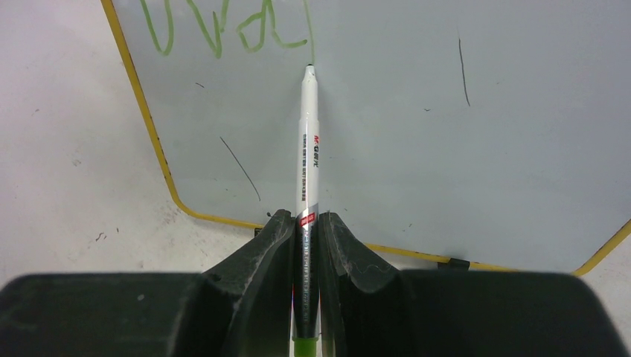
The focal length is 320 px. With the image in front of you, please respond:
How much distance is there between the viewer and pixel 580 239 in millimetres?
200

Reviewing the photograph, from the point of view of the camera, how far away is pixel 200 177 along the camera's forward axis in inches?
8.99

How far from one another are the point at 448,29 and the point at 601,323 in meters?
0.136

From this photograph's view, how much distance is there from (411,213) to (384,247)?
4.2cm

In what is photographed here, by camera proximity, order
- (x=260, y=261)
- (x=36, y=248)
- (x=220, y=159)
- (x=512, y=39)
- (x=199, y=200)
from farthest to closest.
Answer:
(x=36, y=248) → (x=199, y=200) → (x=220, y=159) → (x=512, y=39) → (x=260, y=261)

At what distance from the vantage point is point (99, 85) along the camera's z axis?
0.342 metres

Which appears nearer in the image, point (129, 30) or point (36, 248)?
point (129, 30)

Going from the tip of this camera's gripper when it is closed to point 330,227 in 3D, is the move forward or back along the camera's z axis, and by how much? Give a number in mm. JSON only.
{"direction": "back", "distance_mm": 34}

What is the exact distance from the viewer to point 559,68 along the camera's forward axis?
139 millimetres

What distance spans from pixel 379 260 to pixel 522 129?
0.405ft

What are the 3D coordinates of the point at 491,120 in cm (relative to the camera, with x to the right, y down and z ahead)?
(8.9, -2.9, 16.1)

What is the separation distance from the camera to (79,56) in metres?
0.358

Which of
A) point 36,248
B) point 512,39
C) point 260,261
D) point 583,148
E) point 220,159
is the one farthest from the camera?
point 36,248

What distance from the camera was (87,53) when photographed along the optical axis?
359mm

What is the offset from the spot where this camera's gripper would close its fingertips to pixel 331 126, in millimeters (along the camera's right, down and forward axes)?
(13, -47, 32)

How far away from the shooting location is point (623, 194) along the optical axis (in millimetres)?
174

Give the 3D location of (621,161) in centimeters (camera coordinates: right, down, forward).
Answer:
(15.7, -0.9, 16.2)

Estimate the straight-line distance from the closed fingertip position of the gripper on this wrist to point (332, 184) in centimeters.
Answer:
6.5

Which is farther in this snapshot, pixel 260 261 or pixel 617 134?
pixel 617 134

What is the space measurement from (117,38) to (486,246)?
0.260 m

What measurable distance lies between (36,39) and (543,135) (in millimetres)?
506

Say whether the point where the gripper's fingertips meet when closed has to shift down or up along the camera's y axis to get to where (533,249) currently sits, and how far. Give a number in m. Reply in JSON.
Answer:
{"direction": "down", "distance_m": 0.030}

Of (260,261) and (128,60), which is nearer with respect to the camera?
(260,261)

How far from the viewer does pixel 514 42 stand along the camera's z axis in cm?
13.6

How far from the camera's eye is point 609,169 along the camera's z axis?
16.6cm

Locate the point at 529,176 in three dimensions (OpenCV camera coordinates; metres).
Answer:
(0.120, -0.001, 0.178)

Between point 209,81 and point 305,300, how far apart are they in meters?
0.129
